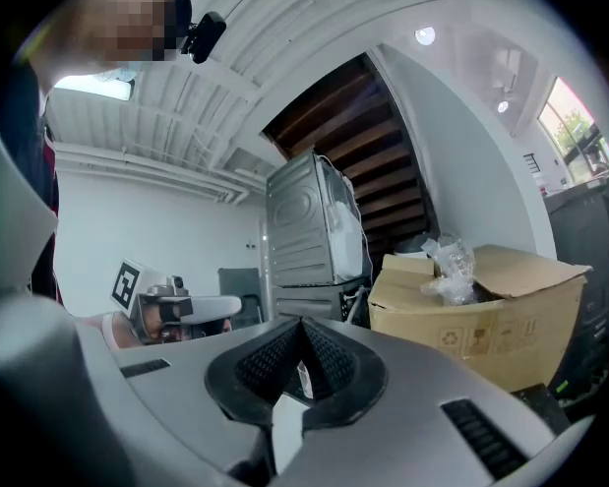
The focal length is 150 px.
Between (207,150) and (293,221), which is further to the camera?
(207,150)

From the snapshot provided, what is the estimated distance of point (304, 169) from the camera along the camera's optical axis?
0.864m

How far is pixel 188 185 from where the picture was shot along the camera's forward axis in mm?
1730

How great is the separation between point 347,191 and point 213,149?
69.57 inches

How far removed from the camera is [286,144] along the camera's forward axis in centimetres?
151.4

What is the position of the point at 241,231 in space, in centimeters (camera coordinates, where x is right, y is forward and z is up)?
(-105.3, 237.9, 19.5)

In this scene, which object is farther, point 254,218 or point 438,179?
point 254,218

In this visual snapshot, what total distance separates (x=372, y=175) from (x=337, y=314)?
1.564 meters

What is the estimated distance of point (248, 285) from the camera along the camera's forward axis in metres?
2.080

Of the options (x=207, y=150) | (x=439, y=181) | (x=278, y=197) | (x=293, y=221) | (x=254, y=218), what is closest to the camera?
(x=293, y=221)

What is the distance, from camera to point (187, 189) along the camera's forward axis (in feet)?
5.625

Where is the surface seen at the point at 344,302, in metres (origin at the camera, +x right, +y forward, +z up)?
(0.194, 0.678, -0.287)

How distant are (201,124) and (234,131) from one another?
496 millimetres

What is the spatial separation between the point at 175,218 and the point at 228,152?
1.162 m

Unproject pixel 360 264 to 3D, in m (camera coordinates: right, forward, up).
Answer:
(0.329, 0.835, -0.122)

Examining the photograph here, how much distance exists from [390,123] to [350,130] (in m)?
0.400

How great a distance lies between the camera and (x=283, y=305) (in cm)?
89.5

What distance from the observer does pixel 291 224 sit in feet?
2.945

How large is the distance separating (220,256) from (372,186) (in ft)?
7.437

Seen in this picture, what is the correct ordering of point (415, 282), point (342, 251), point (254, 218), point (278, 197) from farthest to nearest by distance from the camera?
point (254, 218) > point (278, 197) > point (342, 251) > point (415, 282)

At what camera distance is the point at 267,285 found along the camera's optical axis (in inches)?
94.63

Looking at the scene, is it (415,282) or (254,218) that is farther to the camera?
(254,218)

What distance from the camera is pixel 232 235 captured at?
2253 mm
